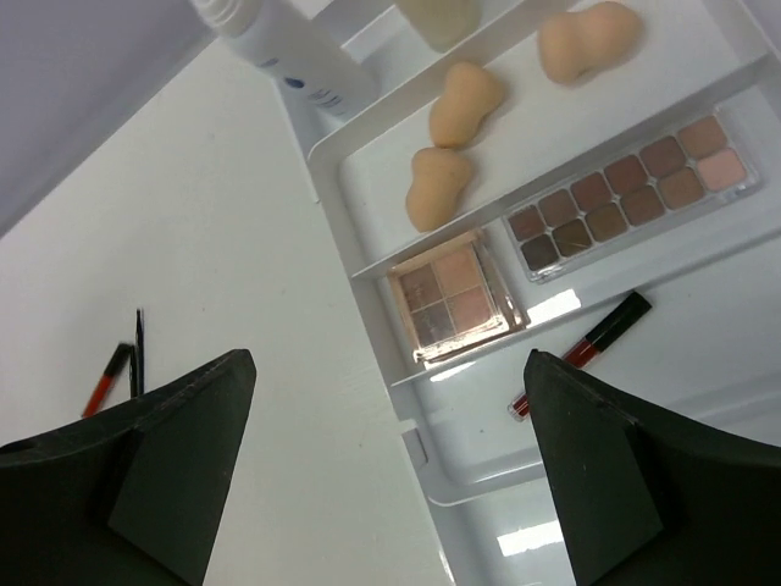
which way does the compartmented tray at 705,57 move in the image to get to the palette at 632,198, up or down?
Down.

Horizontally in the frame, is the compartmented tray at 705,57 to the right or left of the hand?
Right.

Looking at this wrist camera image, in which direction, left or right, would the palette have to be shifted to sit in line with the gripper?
Left.

